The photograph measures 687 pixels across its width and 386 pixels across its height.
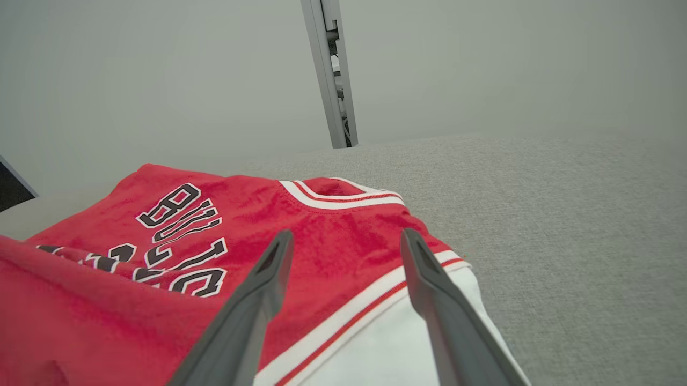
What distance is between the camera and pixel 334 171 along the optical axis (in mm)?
304

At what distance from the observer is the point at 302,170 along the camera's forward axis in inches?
12.57

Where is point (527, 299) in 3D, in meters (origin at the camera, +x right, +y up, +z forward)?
(0.105, -0.050, 0.148)

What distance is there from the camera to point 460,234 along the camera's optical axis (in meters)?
0.19

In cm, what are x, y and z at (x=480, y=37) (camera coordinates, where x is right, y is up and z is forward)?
(26.9, 34.5, 51.0)

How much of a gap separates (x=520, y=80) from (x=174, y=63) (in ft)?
2.44

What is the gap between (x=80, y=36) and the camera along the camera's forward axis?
1.755ft

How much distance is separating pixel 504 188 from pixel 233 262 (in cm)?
23.3

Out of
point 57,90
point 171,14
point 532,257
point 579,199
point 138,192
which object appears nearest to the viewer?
point 532,257

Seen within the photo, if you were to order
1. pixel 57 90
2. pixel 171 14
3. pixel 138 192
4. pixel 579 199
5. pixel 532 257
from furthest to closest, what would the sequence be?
pixel 57 90 > pixel 171 14 > pixel 138 192 > pixel 579 199 > pixel 532 257

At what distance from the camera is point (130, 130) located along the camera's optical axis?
65.5 centimetres

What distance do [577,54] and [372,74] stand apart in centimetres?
41.3

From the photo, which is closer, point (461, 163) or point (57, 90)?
point (461, 163)

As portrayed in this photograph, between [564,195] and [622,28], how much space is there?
55.7 centimetres

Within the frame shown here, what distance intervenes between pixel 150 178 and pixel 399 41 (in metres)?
0.51

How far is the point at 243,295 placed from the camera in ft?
0.25

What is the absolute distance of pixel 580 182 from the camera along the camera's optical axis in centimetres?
22.8

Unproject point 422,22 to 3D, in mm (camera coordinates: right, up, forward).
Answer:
(153, 370, 506)

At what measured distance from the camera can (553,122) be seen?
1.930 feet

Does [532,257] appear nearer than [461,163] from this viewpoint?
Yes

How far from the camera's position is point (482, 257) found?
175 millimetres

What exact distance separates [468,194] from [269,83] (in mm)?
522

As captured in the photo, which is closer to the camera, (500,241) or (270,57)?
(500,241)
